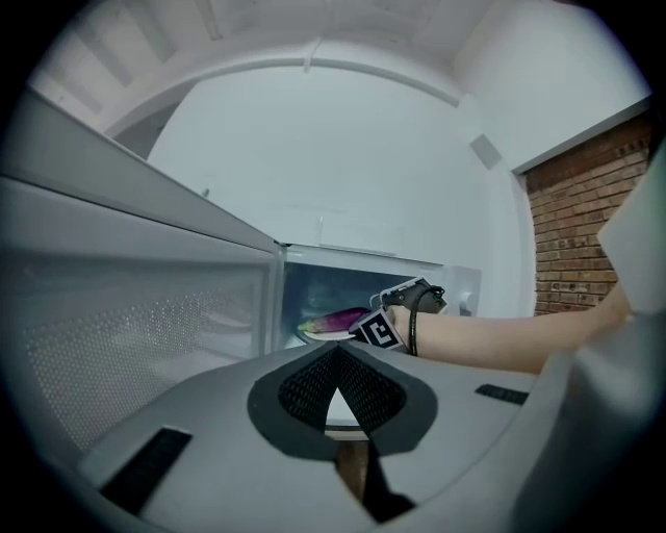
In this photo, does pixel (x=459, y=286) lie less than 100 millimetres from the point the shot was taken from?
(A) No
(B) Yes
A
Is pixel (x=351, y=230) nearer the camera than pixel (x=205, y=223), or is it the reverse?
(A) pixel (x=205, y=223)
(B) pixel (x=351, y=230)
A
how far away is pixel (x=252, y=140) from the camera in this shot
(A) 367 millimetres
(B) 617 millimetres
B
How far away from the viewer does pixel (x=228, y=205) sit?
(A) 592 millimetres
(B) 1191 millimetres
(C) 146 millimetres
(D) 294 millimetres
A
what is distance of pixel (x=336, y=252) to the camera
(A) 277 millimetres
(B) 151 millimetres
A
